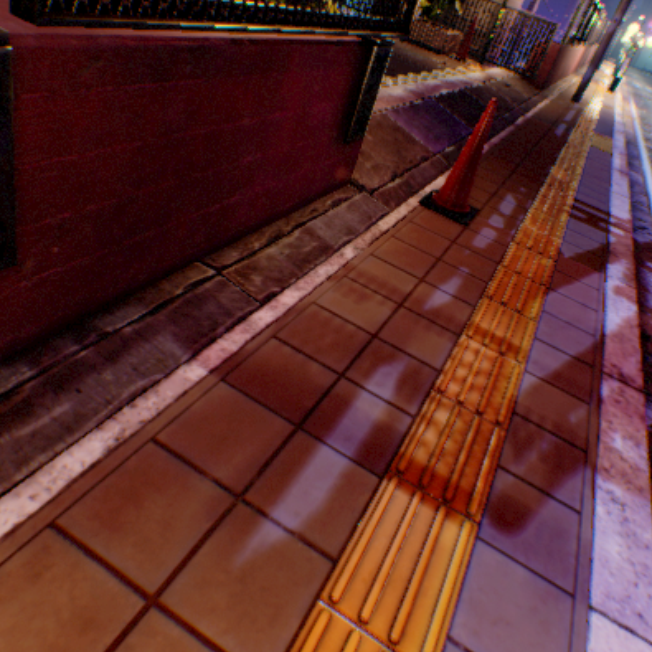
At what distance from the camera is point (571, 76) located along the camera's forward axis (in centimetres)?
1802

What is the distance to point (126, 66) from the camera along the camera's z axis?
4.93ft

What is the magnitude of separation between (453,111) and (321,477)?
18.6 ft

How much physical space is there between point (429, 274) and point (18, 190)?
214 cm

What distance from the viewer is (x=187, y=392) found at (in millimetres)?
1876

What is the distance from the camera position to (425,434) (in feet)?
6.59

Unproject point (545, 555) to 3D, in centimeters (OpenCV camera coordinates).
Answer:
(71, 73, 174)

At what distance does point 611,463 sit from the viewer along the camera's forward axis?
216cm

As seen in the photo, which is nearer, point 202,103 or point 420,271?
point 202,103

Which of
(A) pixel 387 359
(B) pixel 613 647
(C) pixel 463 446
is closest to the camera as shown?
(B) pixel 613 647

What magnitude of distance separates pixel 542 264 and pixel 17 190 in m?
3.21

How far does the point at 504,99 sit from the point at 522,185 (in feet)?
14.0

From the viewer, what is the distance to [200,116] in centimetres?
190

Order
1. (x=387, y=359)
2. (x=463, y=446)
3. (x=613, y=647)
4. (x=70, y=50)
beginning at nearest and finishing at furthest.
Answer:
(x=70, y=50) → (x=613, y=647) → (x=463, y=446) → (x=387, y=359)

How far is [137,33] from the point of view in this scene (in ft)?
5.00

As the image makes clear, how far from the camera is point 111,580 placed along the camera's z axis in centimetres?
137

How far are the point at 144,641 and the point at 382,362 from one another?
131 cm

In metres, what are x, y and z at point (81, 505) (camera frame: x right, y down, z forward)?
(-0.64, 0.46, 1.49)

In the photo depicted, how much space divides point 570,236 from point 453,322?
7.17 ft

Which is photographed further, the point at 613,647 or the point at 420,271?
the point at 420,271

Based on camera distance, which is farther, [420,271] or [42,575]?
[420,271]

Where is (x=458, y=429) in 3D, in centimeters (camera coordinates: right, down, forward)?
(52, 40, 208)

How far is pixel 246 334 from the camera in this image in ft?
7.19
